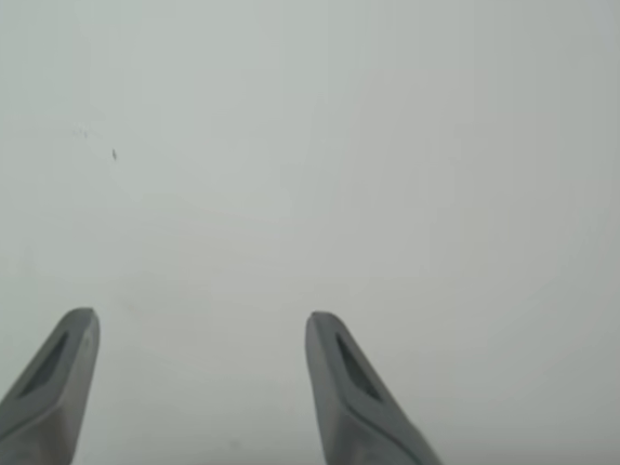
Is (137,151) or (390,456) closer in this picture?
(390,456)

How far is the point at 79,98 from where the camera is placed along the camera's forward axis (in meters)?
0.45

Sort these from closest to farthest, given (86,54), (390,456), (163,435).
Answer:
(390,456) → (86,54) → (163,435)

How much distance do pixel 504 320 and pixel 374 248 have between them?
0.492 ft

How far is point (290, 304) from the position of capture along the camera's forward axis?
1.725ft

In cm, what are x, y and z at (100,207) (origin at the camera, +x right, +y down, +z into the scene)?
(-19.9, -2.6, 48.0)

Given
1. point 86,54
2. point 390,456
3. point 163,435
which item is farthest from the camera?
point 163,435

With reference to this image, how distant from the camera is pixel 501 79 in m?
0.48

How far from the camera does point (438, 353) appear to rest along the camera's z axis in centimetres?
55.4

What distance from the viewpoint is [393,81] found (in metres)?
0.47

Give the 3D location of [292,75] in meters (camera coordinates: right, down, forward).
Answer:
(-0.017, -0.131, 0.461)

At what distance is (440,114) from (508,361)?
0.26 m

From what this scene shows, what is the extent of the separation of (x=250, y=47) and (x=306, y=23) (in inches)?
1.90

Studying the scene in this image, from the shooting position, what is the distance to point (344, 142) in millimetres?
482

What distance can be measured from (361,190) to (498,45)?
0.500 feet

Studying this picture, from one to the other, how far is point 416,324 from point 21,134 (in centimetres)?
41.8

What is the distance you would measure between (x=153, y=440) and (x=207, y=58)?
0.41m

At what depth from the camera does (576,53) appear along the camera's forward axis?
473 mm

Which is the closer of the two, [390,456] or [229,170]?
[390,456]

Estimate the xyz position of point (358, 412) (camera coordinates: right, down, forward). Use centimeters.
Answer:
(0.7, 2.7, 7.9)

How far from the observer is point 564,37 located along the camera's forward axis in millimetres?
469

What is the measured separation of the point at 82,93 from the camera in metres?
0.45

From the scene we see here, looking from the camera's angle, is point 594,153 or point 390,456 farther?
point 594,153
